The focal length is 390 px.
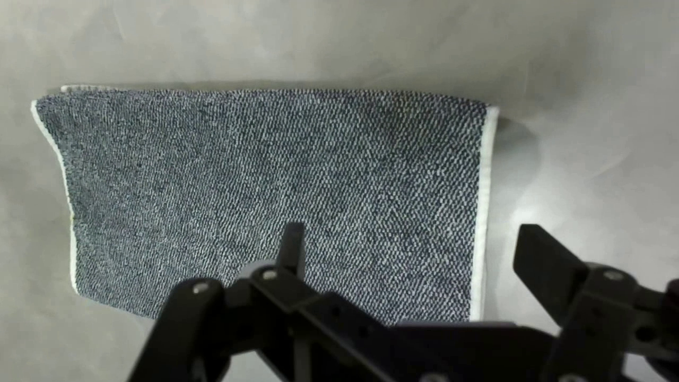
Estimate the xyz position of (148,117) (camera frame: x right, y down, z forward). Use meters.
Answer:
(-0.173, -0.067, 0.348)

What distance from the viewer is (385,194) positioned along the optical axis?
290 mm

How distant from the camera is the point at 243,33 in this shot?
0.314 m

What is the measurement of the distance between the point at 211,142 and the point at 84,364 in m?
0.411

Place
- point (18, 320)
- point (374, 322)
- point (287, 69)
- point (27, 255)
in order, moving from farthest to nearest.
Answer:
point (18, 320) → point (27, 255) → point (287, 69) → point (374, 322)

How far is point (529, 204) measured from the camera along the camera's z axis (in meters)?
0.281

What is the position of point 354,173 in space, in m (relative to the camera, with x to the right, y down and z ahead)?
(0.009, -0.015, 0.296)

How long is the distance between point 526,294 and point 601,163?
11.1 centimetres

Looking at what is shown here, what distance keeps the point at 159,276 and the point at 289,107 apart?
0.775 feet

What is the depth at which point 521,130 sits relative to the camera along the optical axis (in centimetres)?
26.9

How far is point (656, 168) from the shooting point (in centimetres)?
25.2

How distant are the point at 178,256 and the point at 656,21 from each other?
413 mm

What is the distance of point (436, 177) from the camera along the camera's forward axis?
276mm

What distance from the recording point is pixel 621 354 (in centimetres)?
8.0

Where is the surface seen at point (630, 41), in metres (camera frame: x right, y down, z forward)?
(0.176, -0.092, 0.237)

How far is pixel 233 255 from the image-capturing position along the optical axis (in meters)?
0.354

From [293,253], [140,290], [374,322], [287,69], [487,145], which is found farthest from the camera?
[140,290]

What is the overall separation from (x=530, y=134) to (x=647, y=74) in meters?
0.072

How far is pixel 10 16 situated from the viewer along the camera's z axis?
0.395 metres

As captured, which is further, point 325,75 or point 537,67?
point 325,75

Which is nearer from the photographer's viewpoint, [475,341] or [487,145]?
[475,341]

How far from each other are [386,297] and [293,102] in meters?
0.170
